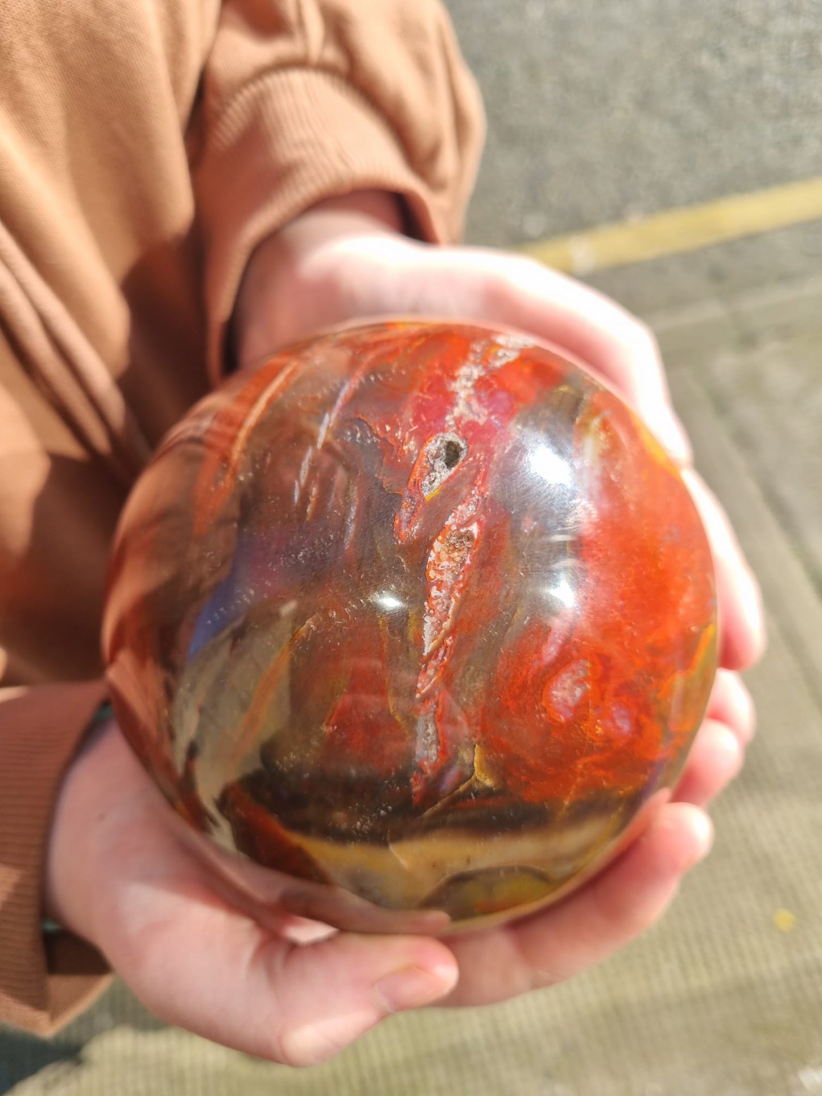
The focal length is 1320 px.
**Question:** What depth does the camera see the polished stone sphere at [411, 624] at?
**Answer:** It's 26.7 cm away.

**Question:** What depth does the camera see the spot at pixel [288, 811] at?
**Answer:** It's 27.2 cm away.

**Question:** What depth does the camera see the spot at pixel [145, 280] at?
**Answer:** It's 38.9 cm away.

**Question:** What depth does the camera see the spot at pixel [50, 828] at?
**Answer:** It's 34.0 cm away.

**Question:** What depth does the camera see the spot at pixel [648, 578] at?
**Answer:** It's 27.9 cm away.

